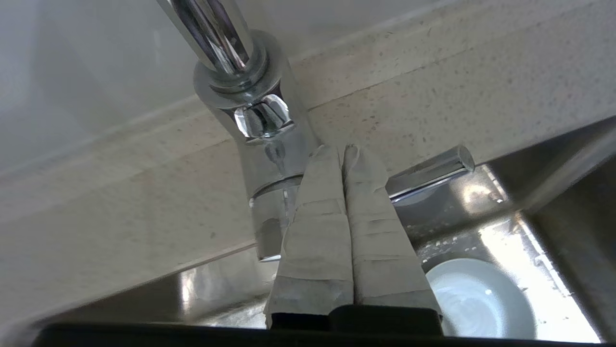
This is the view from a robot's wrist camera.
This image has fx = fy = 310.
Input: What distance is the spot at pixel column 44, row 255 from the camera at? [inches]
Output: Roughly 10.5 in
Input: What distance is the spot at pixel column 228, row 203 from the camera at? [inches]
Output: Roughly 9.8 in
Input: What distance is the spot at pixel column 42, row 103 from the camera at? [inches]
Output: Roughly 8.6 in
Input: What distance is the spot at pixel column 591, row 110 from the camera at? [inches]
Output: Roughly 8.4 in
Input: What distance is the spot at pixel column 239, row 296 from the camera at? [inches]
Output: Roughly 14.6 in
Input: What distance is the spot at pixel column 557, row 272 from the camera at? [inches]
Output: Roughly 13.5 in
